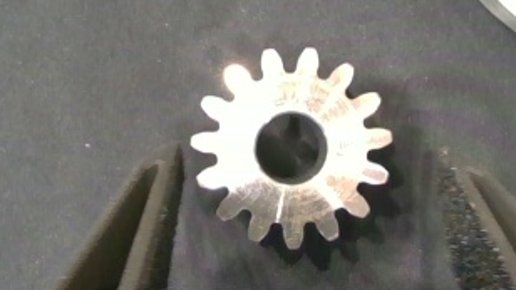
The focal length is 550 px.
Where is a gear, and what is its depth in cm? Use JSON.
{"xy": [294, 198], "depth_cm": 11.4}
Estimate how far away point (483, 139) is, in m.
0.139
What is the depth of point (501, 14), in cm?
13.4
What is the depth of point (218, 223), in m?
0.141
